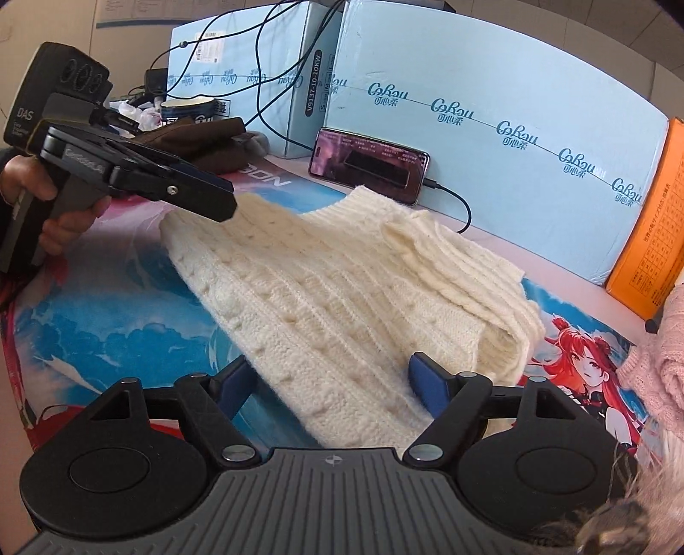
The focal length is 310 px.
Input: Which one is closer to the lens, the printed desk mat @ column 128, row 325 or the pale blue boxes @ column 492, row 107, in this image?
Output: printed desk mat
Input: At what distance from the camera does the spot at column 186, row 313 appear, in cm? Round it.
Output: 19
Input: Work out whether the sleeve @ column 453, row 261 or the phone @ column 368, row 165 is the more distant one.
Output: phone
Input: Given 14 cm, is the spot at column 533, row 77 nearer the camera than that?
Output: nope
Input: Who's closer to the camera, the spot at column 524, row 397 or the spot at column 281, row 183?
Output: spot at column 524, row 397
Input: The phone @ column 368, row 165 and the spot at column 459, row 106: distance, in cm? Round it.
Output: 15
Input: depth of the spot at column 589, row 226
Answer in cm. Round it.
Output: 32
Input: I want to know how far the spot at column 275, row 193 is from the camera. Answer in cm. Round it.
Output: 37
